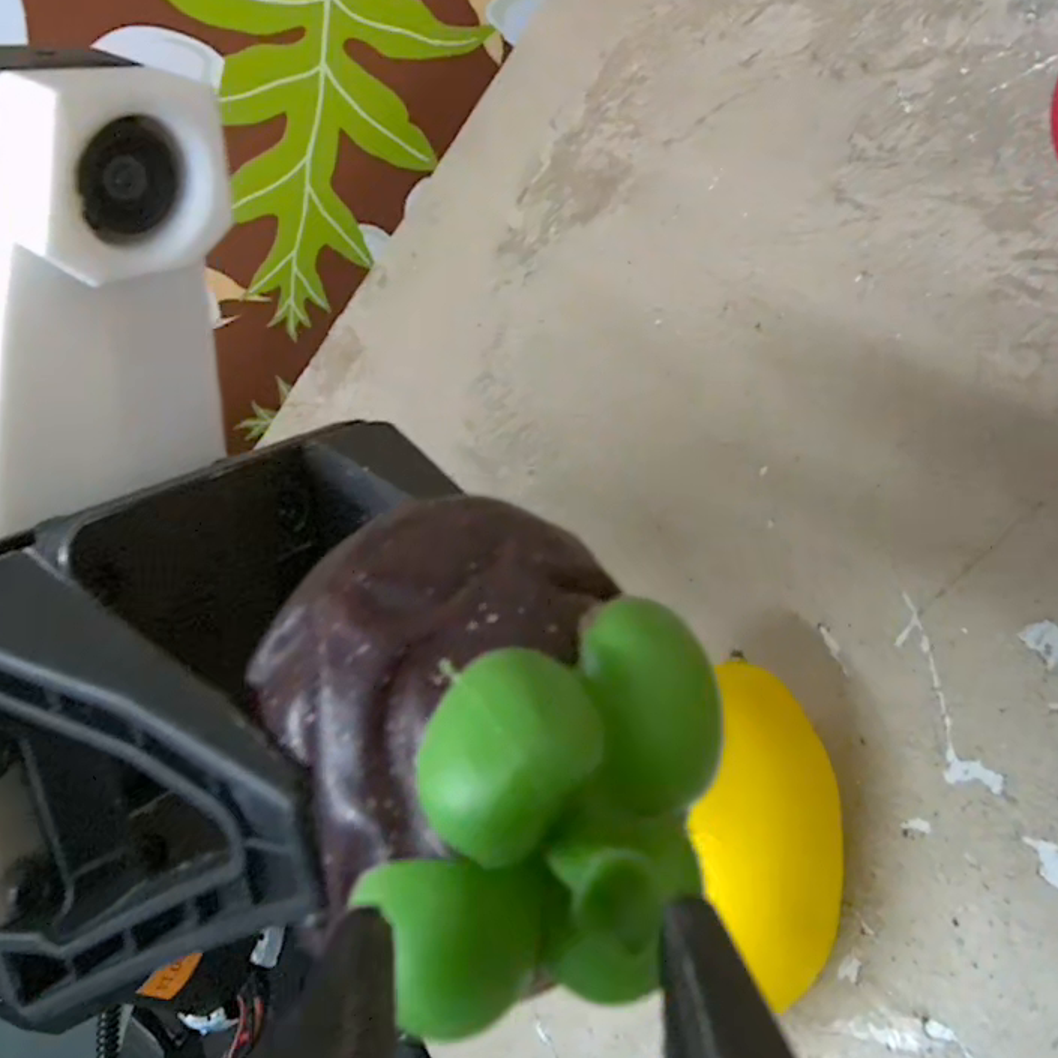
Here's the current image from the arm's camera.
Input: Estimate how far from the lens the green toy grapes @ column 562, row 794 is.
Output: 4.2 inches
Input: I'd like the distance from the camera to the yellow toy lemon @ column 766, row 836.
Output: 10.0 inches
